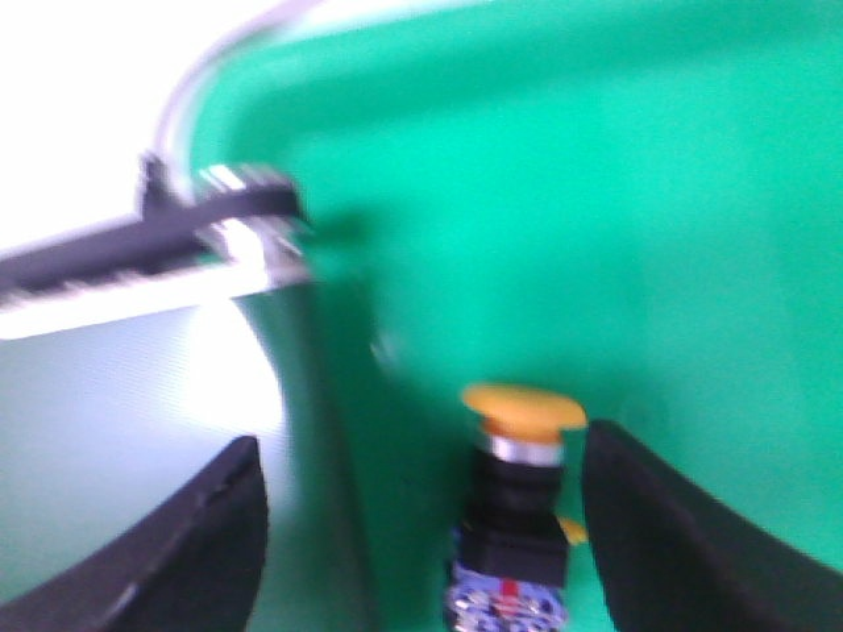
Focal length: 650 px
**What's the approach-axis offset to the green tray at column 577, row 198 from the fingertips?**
about 13.2 centimetres

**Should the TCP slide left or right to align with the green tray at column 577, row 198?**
right

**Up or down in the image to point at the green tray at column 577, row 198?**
up

